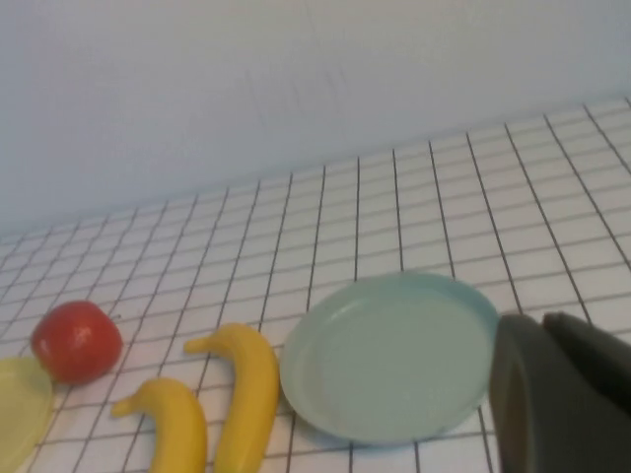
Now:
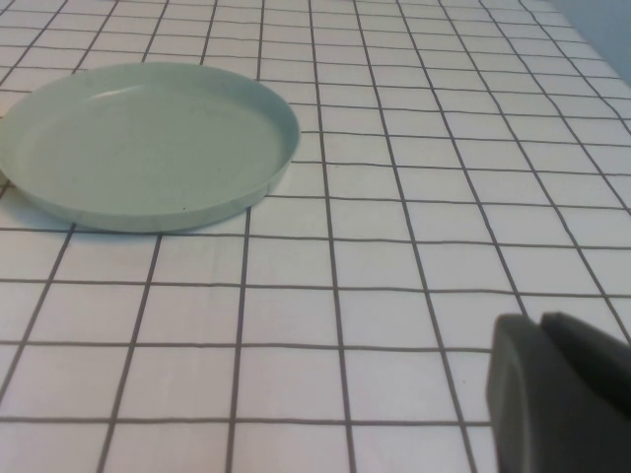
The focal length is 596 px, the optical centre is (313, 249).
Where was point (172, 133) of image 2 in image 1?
[398, 338]
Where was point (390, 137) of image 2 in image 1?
[584, 304]
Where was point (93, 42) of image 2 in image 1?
[315, 257]
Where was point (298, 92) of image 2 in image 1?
[488, 269]
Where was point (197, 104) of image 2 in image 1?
[410, 304]
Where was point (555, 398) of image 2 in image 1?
on the gripper
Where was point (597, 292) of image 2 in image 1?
out of view
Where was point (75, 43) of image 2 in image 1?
[301, 261]
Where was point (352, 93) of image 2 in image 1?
[537, 259]
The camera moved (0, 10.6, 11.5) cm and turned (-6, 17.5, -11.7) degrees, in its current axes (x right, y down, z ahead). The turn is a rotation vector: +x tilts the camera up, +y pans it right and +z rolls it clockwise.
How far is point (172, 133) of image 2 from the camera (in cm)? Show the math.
Match in image 1: (398, 338)
Lens distortion: small
Corrected for the turn = (398, 338) rotated by (6, -17.5, 11.7) degrees = (202, 272)
Disparity in y = 272 - 133 = 139 px
Pixels from centre = 272 - 249 = 23 px
Depth = (focal length * move down - pixels from centre * move ahead) / disparity = (596 * 10.6 - 23 * 11.5) / 139 = (6317.6 - 264.5) / 139 = 6053.1 / 139 = 43.5 cm
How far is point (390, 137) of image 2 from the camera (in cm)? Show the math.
Match in image 1: (584, 304)
Lens distortion: small
Corrected for the turn = (584, 304) rotated by (6, -17.5, 11.7) degrees = (377, 271)
Disparity in y = 271 - 137 = 134 px
Pixels from centre = 271 - 249 = 22 px
Depth = (focal length * move down - pixels from centre * move ahead) / disparity = (596 * 10.6 - 22 * 11.5) / 134 = (6317.6 - 253) / 134 = 6064.6 / 134 = 45.3 cm
